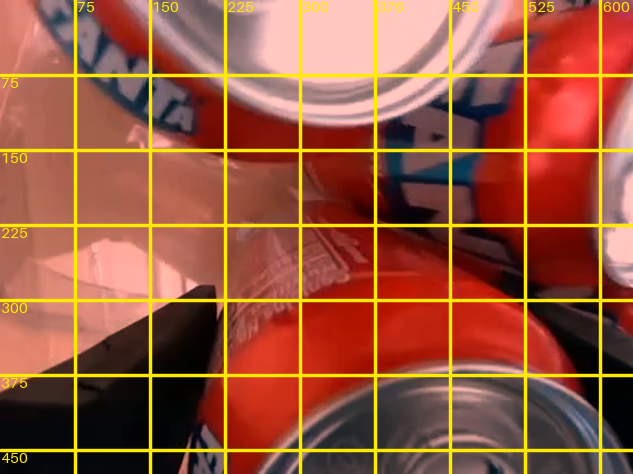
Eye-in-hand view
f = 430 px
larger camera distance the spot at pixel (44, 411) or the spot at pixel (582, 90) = The spot at pixel (582, 90)
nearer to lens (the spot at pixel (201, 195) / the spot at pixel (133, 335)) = The spot at pixel (133, 335)
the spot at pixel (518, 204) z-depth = 3.4 inches
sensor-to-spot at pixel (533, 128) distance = 3.2 inches
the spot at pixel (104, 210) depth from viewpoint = 6.1 inches
